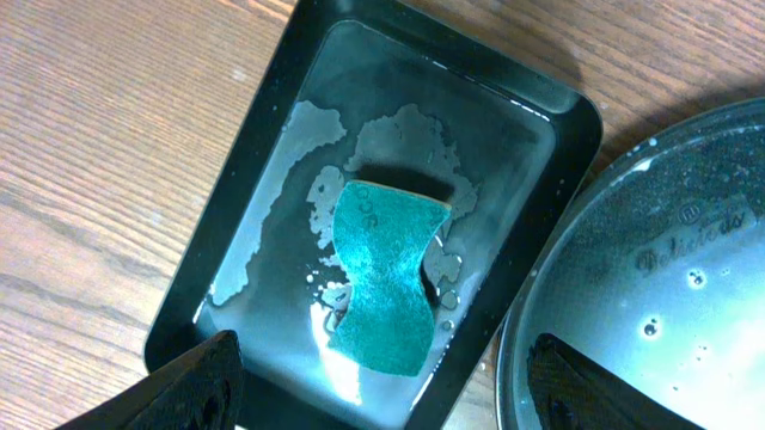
- What distance separates the green sponge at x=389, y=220 from the camera, in centimetres?
- approx. 23.3 centimeters
